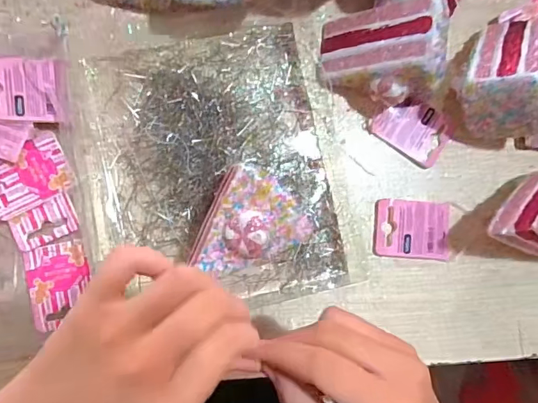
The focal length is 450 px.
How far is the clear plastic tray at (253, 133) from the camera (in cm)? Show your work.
Endpoints: (209, 36), (263, 305)
True size ≈ 20.6 cm
Apparent size = √((263 − 209)² + (305 − 36)²) = 274 px
Distance = focal length × true size ÷ apparent size = 450 × 20.6 ÷ 274 = 33.8 cm
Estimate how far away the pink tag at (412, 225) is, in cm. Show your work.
Endpoints: (374, 227), (450, 227)
True size ≈ 6.0 cm
Apparent size = 450 − 374 = 76 px
Distance = focal length × true size ÷ apparent size = 450 × 6.0 ÷ 76 = 35.5 cm
